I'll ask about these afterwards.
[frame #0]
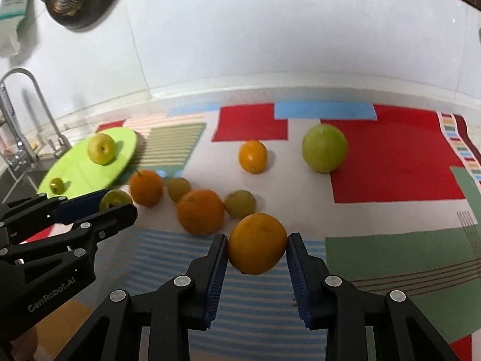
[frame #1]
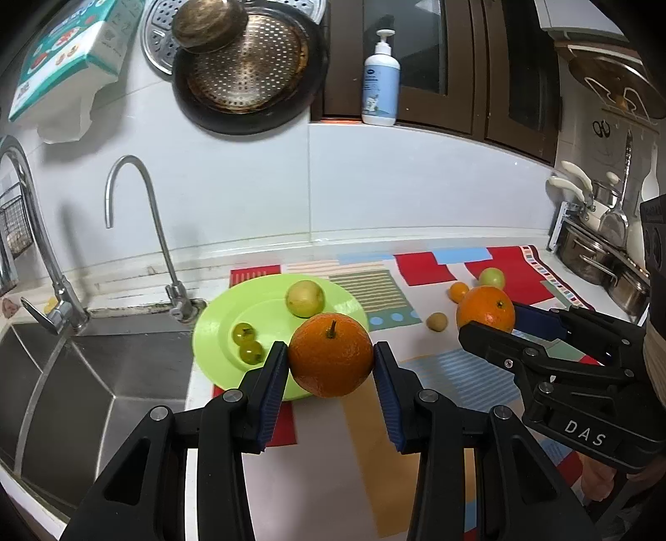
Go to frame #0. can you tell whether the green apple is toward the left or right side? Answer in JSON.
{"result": "left"}
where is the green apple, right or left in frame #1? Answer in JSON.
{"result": "right"}
